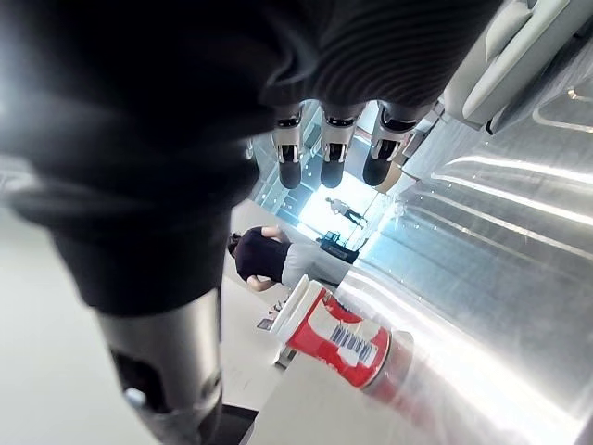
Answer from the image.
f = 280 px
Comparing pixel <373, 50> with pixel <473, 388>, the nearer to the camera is pixel <373, 50>.
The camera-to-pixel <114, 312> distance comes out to 0.06 meters.
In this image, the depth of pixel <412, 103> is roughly 0.10 meters.
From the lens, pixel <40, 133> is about 0.04 meters away.
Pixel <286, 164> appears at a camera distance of 0.19 meters.
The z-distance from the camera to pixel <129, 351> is 0.07 meters.
